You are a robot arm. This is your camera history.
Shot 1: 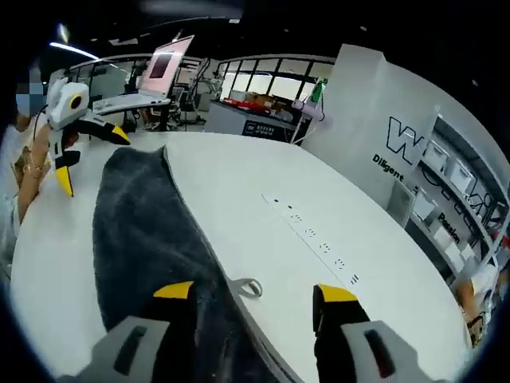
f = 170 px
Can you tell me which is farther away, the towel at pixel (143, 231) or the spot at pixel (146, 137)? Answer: the spot at pixel (146, 137)
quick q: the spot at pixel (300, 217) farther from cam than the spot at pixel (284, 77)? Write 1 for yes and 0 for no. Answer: 0
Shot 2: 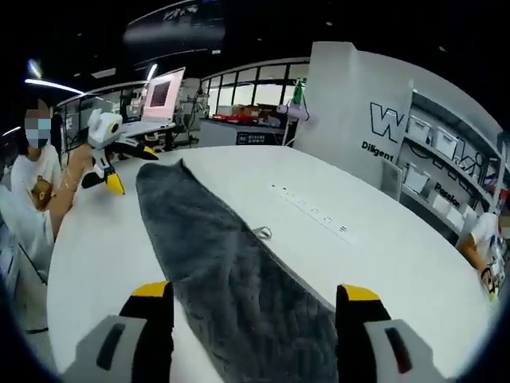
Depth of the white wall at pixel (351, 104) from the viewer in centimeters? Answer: 182.6cm
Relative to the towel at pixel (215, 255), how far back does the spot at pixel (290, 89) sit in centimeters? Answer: 262.9cm
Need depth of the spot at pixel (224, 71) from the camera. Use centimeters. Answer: 405.4cm
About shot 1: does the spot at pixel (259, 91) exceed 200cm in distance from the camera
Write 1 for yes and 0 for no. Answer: 1
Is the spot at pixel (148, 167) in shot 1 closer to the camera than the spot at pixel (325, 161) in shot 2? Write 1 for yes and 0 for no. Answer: 1
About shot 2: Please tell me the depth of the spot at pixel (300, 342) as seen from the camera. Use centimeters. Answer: 12.4cm
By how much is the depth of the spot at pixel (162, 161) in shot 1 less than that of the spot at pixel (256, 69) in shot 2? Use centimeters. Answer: 300.9cm
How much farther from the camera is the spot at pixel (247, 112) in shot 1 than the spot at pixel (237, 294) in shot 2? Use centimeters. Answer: 164.7cm
